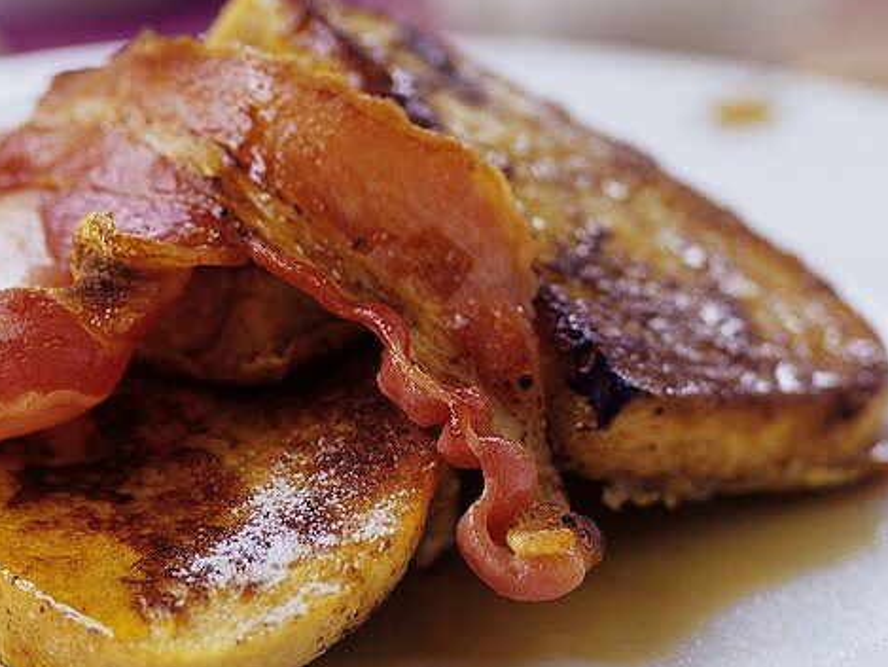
Distance of the french toast slice located at 621,277 from the lens? Reply in plain English.
59 centimetres from the camera.
Report the depth value at the crispy bacon located at 328,245. Reply in plain English.
It's roughly 56 centimetres from the lens.
Compute the norm of the vector from the crispy bacon located at 328,245 to the french toast slice located at 621,277. Reply in plain English.
Roughly 5 centimetres.
